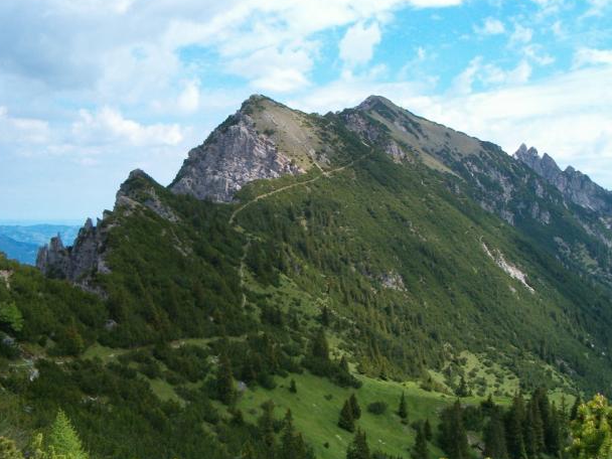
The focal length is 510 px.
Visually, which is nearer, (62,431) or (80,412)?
(62,431)

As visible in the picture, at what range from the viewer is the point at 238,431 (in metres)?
70.8

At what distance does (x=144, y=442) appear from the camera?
5728cm

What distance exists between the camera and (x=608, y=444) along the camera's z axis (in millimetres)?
20553

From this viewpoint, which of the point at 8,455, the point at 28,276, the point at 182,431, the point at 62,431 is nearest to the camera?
the point at 8,455

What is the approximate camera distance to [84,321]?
260 ft

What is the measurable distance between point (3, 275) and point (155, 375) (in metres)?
27.0

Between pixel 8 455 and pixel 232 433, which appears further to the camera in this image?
pixel 232 433

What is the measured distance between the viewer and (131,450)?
52.9 m

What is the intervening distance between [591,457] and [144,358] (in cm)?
6867

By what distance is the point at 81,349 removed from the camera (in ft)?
232

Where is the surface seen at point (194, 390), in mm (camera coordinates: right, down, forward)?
(-16995, 24528, 77407)

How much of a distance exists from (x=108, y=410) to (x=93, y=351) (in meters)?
16.5

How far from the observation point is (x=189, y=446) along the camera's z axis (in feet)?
202

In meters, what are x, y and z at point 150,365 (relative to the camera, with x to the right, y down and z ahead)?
(-23.38, 20.50, 76.13)

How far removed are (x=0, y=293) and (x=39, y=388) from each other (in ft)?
61.9

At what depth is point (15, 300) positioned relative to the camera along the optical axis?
7001cm

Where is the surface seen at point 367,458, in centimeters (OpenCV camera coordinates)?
(852, 3145, 6963)

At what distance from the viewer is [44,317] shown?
231 feet

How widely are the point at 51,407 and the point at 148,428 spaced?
11.7 meters

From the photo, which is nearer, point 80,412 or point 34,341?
point 80,412

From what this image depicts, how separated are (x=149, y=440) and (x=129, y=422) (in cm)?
342

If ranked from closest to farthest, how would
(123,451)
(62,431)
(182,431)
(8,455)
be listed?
(8,455) < (62,431) < (123,451) < (182,431)
